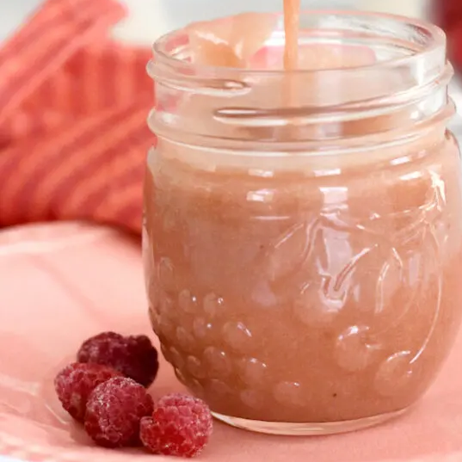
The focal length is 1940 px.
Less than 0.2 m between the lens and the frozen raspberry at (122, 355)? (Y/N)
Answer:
N
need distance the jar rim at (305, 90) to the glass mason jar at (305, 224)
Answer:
They're about 3.1 cm apart.
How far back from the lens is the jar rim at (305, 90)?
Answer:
Looks like 45.0 cm.
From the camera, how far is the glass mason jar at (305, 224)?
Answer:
Depth: 44.8 cm.
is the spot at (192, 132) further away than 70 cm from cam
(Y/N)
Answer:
N
